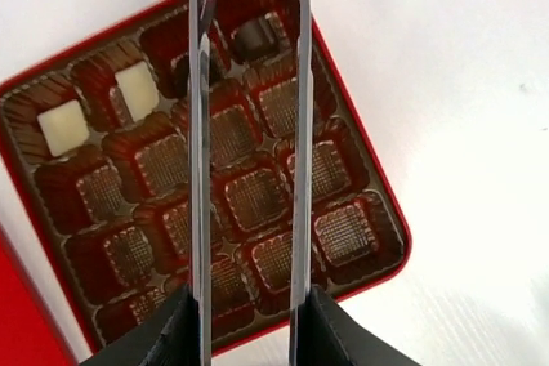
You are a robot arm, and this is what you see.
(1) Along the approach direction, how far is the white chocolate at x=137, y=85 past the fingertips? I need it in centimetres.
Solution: 18.4 centimeters
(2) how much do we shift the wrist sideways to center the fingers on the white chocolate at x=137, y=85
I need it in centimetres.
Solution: left 6.9 centimeters
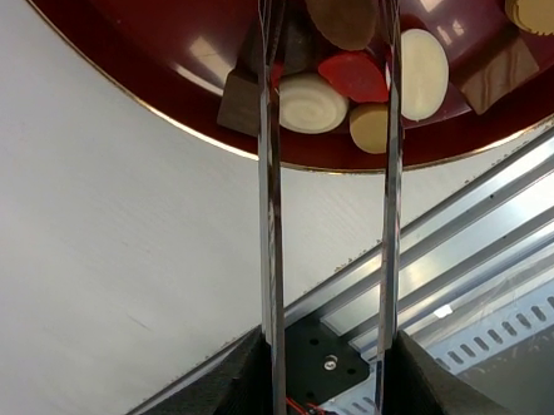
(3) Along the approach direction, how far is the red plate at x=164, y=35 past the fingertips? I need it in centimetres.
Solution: 14.0 centimeters
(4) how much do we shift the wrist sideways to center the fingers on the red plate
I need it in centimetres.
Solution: left 7.3 centimeters
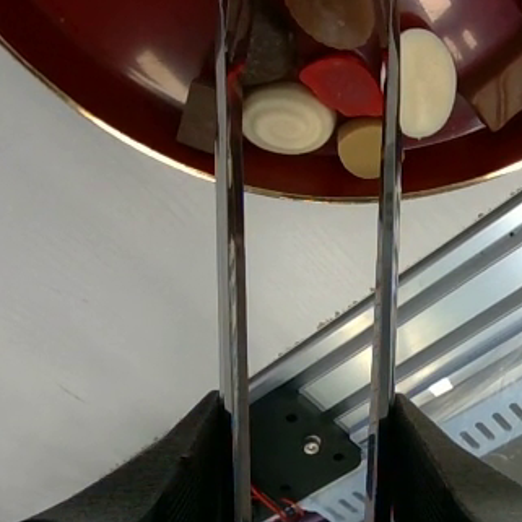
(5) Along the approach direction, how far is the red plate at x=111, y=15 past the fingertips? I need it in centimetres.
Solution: 15.3 centimeters
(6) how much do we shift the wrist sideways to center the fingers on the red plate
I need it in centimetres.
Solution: left 7.1 centimeters
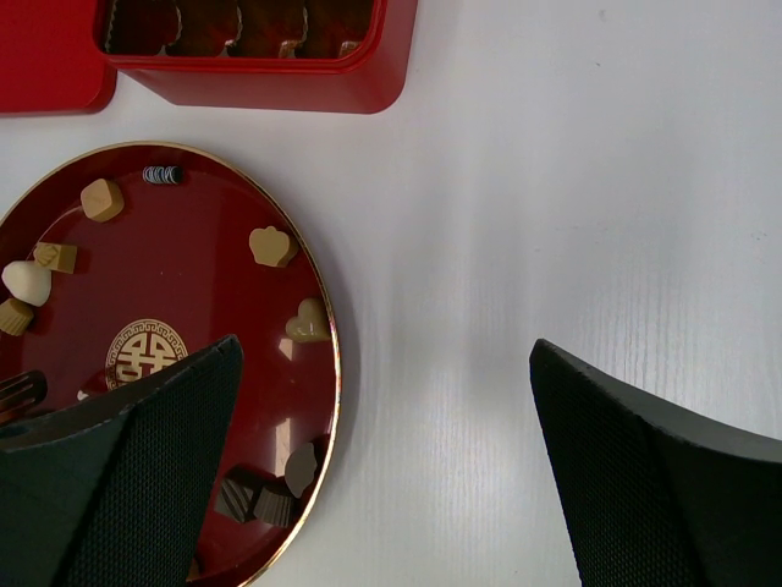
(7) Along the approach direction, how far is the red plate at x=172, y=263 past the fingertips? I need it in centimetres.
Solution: 14.2 centimeters
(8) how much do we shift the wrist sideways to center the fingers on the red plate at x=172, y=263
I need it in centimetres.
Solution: left 14.8 centimeters
